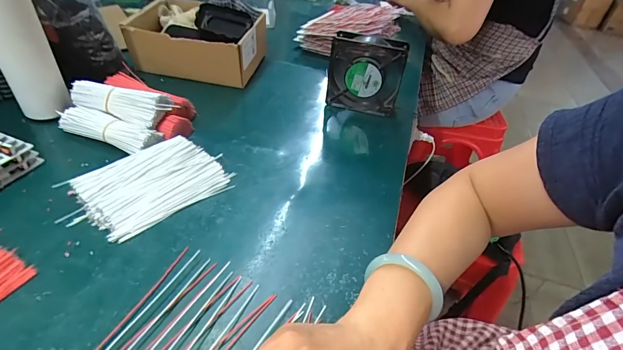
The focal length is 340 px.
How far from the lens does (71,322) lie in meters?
0.29

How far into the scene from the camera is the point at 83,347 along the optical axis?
28.0 centimetres

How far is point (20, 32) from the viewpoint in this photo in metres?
0.43

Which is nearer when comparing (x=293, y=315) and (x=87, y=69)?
(x=293, y=315)

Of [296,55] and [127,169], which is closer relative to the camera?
[127,169]

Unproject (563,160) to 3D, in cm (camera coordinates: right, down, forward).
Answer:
(19.6, -1.1, 26.7)

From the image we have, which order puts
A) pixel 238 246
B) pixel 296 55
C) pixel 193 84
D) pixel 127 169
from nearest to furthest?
pixel 238 246
pixel 127 169
pixel 193 84
pixel 296 55

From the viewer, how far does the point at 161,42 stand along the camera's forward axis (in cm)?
55.2

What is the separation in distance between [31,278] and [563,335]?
1.373 ft

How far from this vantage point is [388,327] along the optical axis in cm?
25.6

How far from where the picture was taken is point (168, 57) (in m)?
0.58

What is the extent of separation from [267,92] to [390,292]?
1.468ft

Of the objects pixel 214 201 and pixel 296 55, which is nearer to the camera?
pixel 214 201

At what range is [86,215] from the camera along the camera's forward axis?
37.5 cm

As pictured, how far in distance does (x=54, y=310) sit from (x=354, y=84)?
489mm

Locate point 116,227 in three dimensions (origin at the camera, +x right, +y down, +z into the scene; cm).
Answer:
(-20.6, 5.5, 36.4)

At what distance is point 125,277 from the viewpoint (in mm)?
328

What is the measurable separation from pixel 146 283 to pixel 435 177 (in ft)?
2.11

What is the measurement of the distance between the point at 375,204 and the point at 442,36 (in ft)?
2.43

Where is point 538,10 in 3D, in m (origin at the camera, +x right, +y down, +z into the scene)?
(0.628, -0.455, 0.951)

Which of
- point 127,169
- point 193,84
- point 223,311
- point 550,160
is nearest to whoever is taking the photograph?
point 550,160

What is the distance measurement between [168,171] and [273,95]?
265 mm

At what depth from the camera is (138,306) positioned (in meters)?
0.31
